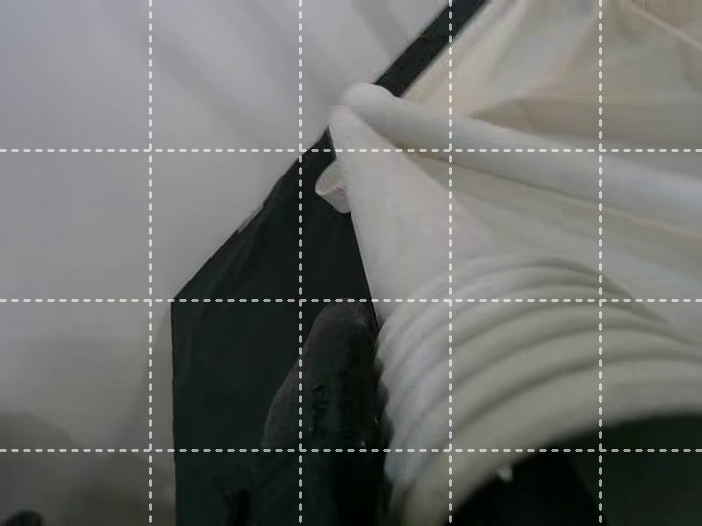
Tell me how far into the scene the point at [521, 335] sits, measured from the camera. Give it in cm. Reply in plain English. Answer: Looking through the camera, the point at [521, 335] is about 7.7cm away.
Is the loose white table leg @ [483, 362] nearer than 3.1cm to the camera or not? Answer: nope
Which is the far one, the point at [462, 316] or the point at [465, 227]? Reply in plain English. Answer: As for the point at [462, 316] and the point at [465, 227], the farther away is the point at [465, 227].
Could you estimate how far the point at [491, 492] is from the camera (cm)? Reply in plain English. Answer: From the lens, the point at [491, 492] is about 6.3cm away.
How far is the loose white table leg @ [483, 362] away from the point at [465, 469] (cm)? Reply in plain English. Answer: From the loose white table leg @ [483, 362] to the point at [465, 469] it is 1.7cm.
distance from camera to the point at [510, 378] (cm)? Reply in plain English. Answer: The point at [510, 378] has a depth from the camera of 7.3cm.
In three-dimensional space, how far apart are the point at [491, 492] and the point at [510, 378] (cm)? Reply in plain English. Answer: The distance separating the point at [491, 492] and the point at [510, 378] is roughly 1.8cm.
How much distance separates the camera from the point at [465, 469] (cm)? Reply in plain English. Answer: The distance between the lens and the point at [465, 469] is 6.6cm.
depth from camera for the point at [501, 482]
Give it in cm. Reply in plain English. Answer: Looking through the camera, the point at [501, 482] is about 6.3cm away.
